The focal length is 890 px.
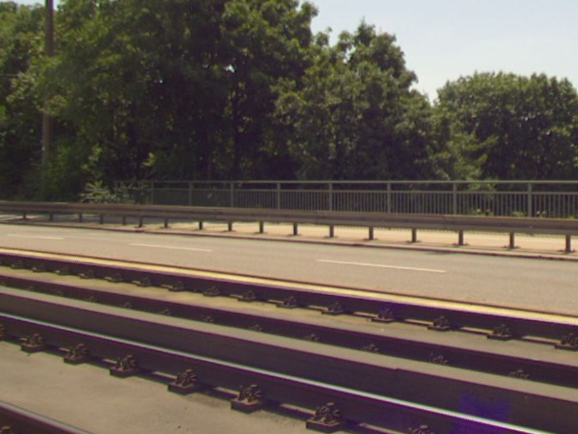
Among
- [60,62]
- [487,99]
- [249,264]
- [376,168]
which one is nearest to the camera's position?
[249,264]

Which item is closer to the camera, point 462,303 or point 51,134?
point 462,303

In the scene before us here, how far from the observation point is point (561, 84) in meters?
72.5

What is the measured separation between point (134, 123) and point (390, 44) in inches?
534

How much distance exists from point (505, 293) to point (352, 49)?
2637cm

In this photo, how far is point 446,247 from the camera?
20.6 m

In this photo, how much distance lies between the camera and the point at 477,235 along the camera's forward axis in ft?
61.3

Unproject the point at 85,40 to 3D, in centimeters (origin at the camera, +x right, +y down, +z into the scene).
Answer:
(-836, -713, 3777)

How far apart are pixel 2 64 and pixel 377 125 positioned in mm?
26073

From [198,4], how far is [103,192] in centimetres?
980

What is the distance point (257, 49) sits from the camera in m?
33.5

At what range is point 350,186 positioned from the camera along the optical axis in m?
31.5

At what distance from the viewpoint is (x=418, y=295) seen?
11449 mm

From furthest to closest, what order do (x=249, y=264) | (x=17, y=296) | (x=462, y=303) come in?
(x=249, y=264) > (x=17, y=296) > (x=462, y=303)

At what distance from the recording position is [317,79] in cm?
3102

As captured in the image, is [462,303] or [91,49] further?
[91,49]

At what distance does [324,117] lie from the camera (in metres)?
31.5

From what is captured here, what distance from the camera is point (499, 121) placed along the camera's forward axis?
7409 centimetres

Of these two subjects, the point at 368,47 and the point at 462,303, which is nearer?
the point at 462,303

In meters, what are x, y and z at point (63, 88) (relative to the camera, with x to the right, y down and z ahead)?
(-9.81, -5.52, 40.12)

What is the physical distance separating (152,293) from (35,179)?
106 feet

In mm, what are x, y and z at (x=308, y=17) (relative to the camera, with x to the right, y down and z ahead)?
(828, -7849, 35819)

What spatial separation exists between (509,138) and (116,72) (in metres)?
43.2
